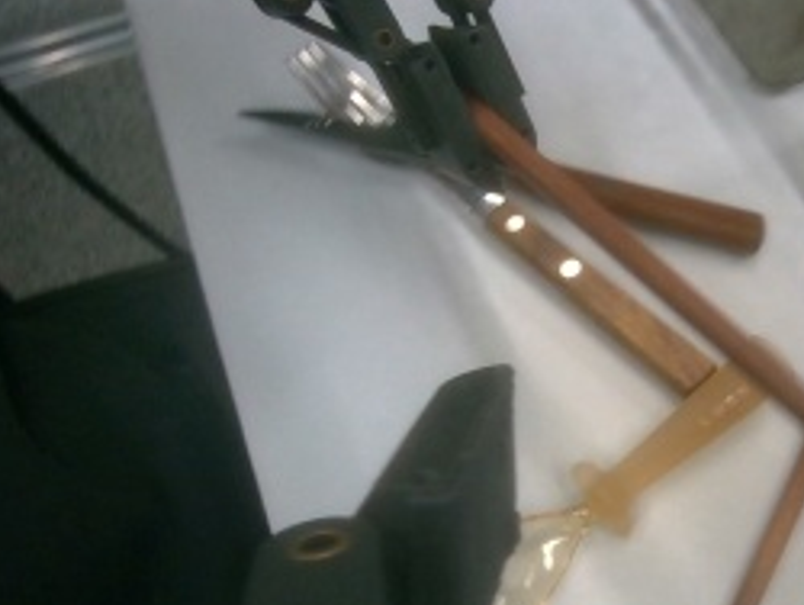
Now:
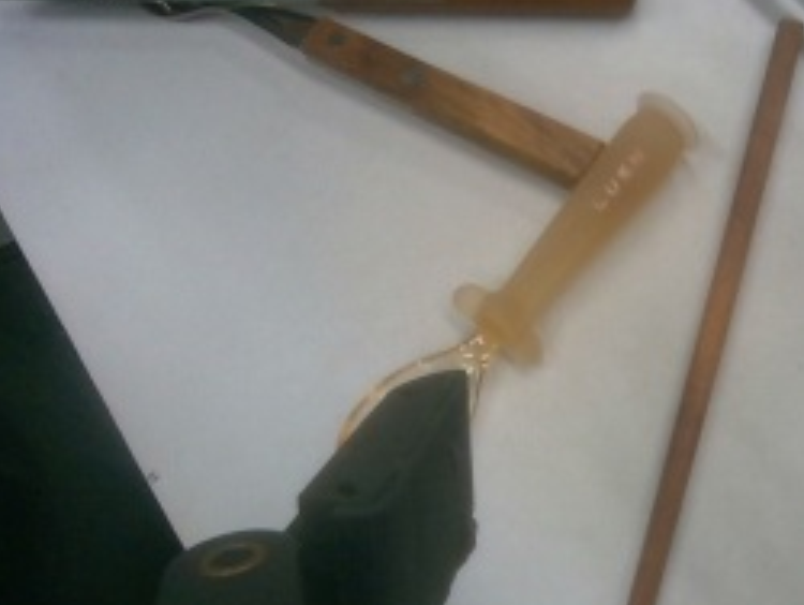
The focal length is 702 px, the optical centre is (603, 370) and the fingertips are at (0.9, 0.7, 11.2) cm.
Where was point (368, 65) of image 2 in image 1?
[536, 250]
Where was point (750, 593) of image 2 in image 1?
out of view
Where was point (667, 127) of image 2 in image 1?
[769, 364]
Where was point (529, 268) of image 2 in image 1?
[636, 458]
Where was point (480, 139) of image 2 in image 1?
[616, 336]
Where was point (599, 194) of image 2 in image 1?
[707, 414]
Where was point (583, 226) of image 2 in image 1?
[687, 434]
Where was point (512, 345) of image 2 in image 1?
[608, 517]
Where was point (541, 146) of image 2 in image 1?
[665, 355]
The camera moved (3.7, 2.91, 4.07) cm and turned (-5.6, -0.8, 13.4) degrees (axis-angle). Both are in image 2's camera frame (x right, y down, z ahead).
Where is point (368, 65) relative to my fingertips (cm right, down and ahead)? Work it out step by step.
In image 1: (536, 250)
Lens distortion: small
Without the rotation = (536, 250) rotated by (5.6, 0.8, -13.4) degrees = (510, 197)
Parallax in x = 510 - 368 = 142 px
Pixels from centre = 510 - 603 = -93 px
Depth = (focal length × move right - pixels from centre × move ahead) / parallax = (702 × 3.7 - (-93) × 4.07) / 142 = (2597.4 - (-378.51)) / 142 = 2975.91 / 142 = 21.0 cm
Right of the camera = (x - centre x) × depth / focal length = (368 - 603) × 21.0 / 702 = -7.0 cm
Down from the camera = (y - centre y) × depth / focal length = (65 - 370) × 21.0 / 702 = -9.1 cm
From the fingertips = (right, down, depth) - fingertips = (-7.0, -9.1, 21.0) - (0.9, 0.7, 11.2) = (-7.9, -9.8, 9.8) cm
If I closed now, would that point be between the fingertips? no
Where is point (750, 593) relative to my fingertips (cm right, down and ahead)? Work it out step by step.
In image 1: out of view, so can't triangulate
Depth by eye ≈ 16.8 cm
Right of the camera = (x - centre x) × depth / focal length = (750 - 603) × 16.8 / 702 = 3.5 cm
Down from the camera = (y - centre y) × depth / focal length = (593 - 370) × 16.8 / 702 = 5.3 cm
From the fingertips = (right, down, depth) - fingertips = (3.5, 5.3, 16.8) - (0.9, 0.7, 11.2) = (2.6, 4.6, 5.6) cm
If I closed now, would that point be between the fingertips? no
